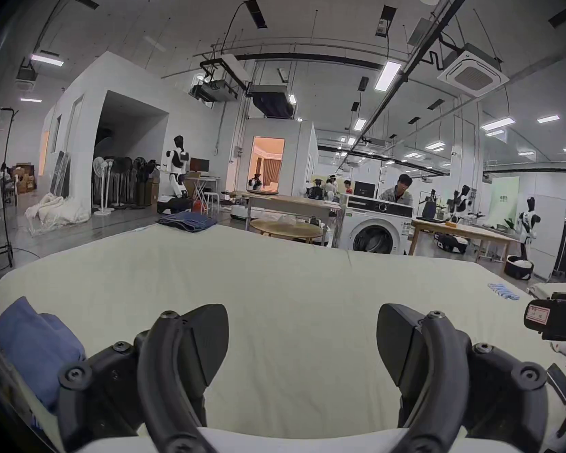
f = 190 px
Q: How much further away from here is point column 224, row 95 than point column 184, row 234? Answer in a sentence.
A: The camera's distance to point column 224, row 95 is greater than its distance to point column 184, row 234 by 4.07 m.
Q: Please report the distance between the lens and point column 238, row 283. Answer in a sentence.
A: Looking through the camera, point column 238, row 283 is about 0.54 m away.
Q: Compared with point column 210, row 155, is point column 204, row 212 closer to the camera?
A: Yes
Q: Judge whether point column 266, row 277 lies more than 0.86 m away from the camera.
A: No
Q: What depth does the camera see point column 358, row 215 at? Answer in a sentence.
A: Point column 358, row 215 lies at roughly 1.44 m from the camera.
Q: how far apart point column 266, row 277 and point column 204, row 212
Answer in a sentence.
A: As the crow flies, point column 266, row 277 to point column 204, row 212 is 3.96 m.
